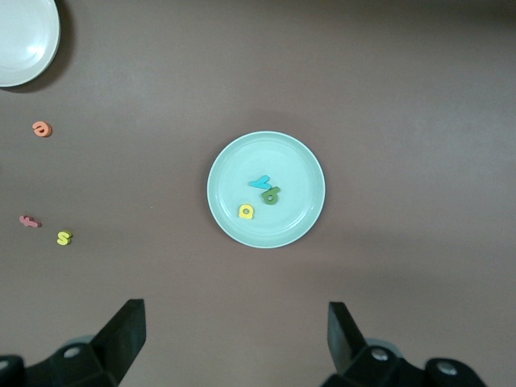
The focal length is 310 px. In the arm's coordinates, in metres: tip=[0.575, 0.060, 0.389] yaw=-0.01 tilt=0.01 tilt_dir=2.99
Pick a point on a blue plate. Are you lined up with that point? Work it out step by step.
Blue plate: pixel (272, 155)
Spot straight below the gripper: (255, 203)
Gap right in the image ≈ 0.032 m
Gap up in the image ≈ 0.084 m
Image right, in the arm's axes = (cos(yaw), sin(yaw)) = (cos(-0.01), sin(-0.01)) = (1.000, -0.010)
Image up, in the arm's axes = (-sin(yaw), cos(yaw)) = (0.010, 1.000)
Move = gap right × image right + gap up × image up = 0.032 × (1.000, -0.010) + 0.084 × (0.010, 1.000) = (0.033, 0.084) m
Goal = tip + move = (0.575, 0.060) + (0.033, 0.084) = (0.608, 0.144) m
Length of the move = √(0.033² + 0.084²) = 0.090 m
Lined up (within 0.02 m)? 0.090 ≥ 0.02, so no
